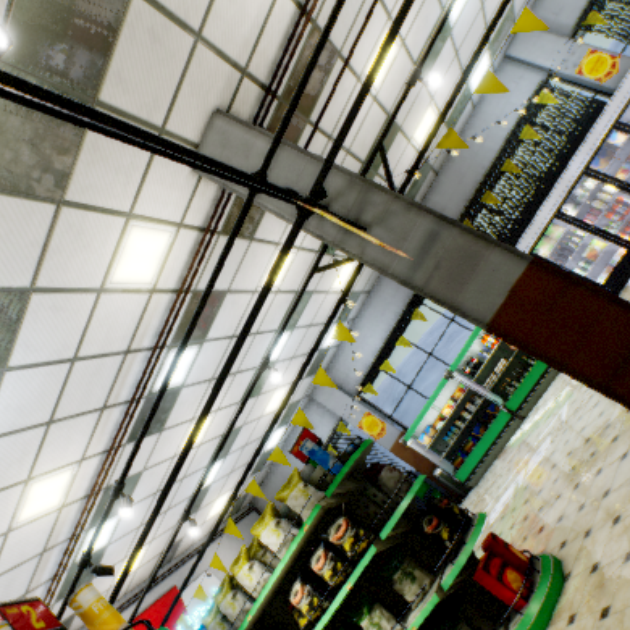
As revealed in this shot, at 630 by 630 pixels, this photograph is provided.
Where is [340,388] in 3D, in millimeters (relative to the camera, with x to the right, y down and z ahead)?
(640, 2221, 15548)

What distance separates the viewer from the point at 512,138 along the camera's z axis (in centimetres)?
1375

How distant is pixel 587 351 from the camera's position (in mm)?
4338

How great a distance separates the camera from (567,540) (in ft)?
16.4

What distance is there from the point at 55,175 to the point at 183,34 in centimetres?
172

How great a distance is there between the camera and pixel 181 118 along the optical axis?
202 inches

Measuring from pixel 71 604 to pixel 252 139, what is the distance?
440 centimetres

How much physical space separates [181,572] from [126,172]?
37.1 ft

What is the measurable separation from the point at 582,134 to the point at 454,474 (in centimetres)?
863

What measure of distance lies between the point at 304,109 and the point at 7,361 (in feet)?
15.9

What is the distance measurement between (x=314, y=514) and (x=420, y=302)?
34.6ft

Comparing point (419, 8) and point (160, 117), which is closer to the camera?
point (160, 117)

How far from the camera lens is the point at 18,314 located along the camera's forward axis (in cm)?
451

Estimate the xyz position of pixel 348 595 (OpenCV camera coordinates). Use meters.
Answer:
(0.31, 2.88, 5.26)

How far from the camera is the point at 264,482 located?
54.8 feet

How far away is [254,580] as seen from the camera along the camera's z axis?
5022 mm

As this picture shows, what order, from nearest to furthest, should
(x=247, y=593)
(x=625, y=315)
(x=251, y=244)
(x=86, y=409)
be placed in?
(x=625, y=315) < (x=247, y=593) < (x=86, y=409) < (x=251, y=244)

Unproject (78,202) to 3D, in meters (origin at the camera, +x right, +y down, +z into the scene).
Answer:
(-2.17, -1.02, 4.50)

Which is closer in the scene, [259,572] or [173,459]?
[259,572]

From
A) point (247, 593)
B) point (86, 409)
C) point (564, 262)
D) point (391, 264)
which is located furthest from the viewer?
point (564, 262)

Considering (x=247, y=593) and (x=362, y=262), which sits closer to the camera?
(x=362, y=262)

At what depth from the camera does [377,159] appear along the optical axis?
33.5ft

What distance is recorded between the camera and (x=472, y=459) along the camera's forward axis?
13379 millimetres
